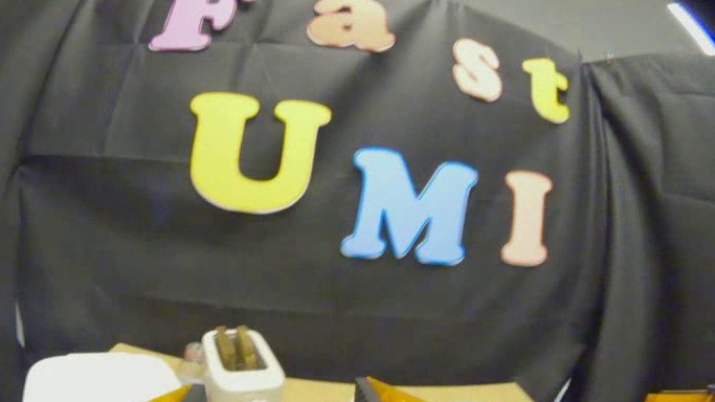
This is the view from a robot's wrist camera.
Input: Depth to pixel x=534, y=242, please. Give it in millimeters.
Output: Estimated at 963 millimeters.
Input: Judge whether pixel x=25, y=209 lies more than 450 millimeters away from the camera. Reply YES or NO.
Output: YES.
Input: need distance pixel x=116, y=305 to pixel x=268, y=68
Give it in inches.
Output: Straight line: 35 inches.
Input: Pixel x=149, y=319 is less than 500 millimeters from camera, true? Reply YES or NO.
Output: NO.
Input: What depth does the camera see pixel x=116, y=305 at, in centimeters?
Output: Estimated at 70 centimeters.
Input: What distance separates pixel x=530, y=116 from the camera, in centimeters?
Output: About 101 centimeters from the camera.
